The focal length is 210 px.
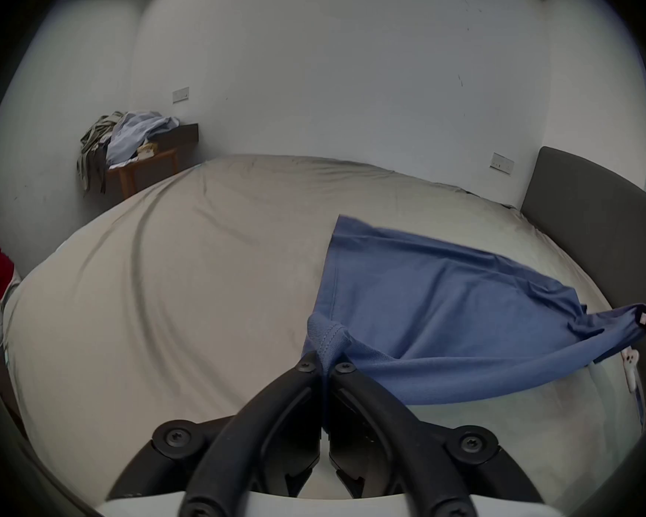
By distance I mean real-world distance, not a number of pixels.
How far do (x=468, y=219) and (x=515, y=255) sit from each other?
0.743ft

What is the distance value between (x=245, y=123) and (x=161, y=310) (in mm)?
1267

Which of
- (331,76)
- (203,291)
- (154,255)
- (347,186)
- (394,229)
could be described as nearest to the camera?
(203,291)

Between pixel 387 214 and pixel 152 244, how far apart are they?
1.873 ft

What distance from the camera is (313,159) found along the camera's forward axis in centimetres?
107.0

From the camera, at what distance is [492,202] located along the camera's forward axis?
0.981 m

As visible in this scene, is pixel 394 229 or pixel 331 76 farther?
pixel 331 76

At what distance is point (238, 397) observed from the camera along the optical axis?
163mm

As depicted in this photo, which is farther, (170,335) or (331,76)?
(331,76)

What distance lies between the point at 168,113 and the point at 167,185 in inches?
42.95

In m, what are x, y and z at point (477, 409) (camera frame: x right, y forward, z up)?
(0.161, 0.144, -0.160)

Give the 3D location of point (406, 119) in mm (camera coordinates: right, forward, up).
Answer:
(439, 916, 746)

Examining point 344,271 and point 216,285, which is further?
point 344,271

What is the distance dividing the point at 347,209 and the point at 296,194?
0.171 metres

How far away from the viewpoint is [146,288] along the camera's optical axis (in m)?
0.250

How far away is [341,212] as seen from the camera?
0.526 m

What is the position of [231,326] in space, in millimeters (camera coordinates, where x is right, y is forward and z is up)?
(-110, 230, -81)

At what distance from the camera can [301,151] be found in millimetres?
1136

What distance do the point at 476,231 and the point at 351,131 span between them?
0.836 meters

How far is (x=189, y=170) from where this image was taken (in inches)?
32.72

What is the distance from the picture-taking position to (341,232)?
41.6cm

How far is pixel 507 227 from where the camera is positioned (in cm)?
65.7

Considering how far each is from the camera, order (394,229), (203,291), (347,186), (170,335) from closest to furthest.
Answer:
(170,335)
(203,291)
(394,229)
(347,186)
